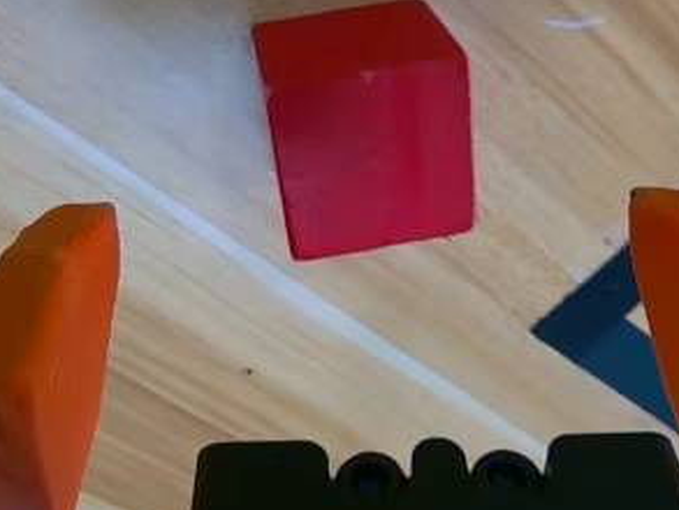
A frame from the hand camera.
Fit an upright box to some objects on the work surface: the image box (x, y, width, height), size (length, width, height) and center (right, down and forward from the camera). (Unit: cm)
red cube: [253, 0, 222, 260]; [4.1, 3.9, 4.2]; [0.4, -3.0, 19.7] cm

